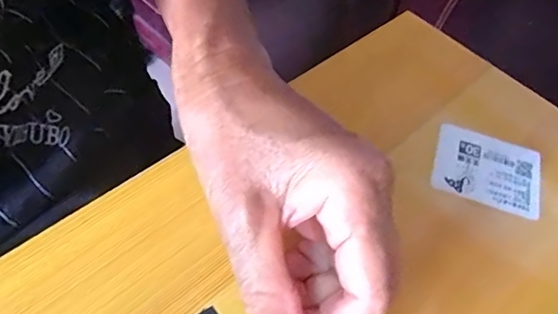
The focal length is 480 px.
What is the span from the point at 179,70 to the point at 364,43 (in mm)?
229

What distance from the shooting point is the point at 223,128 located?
0.179 meters

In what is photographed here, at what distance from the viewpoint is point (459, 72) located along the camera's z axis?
0.348 meters

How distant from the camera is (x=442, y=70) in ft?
1.174

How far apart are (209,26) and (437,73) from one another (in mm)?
219

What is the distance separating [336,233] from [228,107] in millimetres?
60

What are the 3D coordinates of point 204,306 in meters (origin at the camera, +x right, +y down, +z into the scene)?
(-0.031, 0.064, 0.209)

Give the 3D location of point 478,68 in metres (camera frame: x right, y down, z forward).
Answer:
(0.142, -0.062, 0.333)

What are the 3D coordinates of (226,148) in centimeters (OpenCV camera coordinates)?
(-1.9, -0.3, 17.9)

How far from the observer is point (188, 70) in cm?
19.6

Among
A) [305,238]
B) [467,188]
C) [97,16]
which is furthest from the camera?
[97,16]

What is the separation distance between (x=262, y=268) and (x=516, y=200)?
0.158m

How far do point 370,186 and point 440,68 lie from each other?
0.228 metres

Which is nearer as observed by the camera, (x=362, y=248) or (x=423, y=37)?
(x=362, y=248)

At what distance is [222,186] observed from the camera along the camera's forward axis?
0.178m

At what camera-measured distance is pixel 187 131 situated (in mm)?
192

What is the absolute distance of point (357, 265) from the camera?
164 mm

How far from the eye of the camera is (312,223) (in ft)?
0.676

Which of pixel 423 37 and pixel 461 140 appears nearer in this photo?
pixel 461 140

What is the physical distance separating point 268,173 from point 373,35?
245 mm

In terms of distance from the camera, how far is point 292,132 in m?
0.172

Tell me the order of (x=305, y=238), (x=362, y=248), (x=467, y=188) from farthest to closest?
(x=467, y=188), (x=305, y=238), (x=362, y=248)

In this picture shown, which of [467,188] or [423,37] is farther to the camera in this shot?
[423,37]
